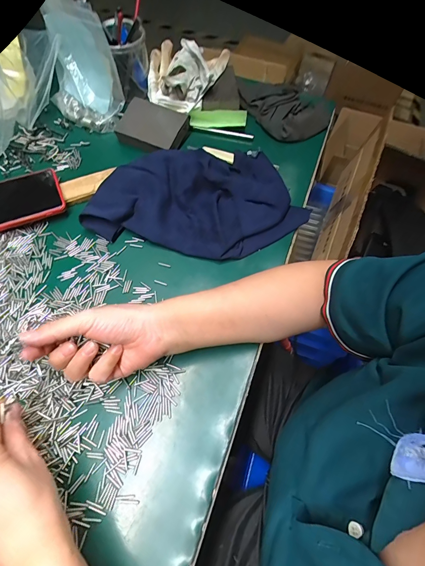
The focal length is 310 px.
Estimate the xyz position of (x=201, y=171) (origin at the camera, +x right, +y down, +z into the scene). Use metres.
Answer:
(-0.015, -0.157, 0.432)

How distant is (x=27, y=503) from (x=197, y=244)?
11.95 inches

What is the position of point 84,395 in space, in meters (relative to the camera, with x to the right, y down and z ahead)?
(-0.136, 0.120, 0.325)

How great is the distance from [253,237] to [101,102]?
34.2 centimetres

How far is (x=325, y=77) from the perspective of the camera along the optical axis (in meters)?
1.442

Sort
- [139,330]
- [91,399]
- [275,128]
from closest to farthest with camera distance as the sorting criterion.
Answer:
[139,330], [91,399], [275,128]

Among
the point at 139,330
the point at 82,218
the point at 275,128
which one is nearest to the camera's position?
the point at 139,330

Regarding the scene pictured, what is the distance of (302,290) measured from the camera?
31.9cm

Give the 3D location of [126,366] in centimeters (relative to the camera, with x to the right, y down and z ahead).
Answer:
(-8.5, 8.2, 30.1)

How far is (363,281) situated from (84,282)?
1.043 feet

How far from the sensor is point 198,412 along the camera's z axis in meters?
0.325

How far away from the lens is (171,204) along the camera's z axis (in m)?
0.428

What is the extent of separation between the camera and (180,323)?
0.997 ft

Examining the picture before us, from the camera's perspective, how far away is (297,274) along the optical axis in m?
0.325

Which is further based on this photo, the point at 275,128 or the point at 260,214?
the point at 275,128

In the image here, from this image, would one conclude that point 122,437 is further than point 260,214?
No

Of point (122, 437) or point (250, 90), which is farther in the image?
point (250, 90)

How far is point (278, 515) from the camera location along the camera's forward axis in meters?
0.251

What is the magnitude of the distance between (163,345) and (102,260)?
16.8cm

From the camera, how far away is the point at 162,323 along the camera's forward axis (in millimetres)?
296

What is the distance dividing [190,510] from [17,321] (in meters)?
0.278

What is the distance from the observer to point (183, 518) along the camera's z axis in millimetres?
283

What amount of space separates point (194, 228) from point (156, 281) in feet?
0.294
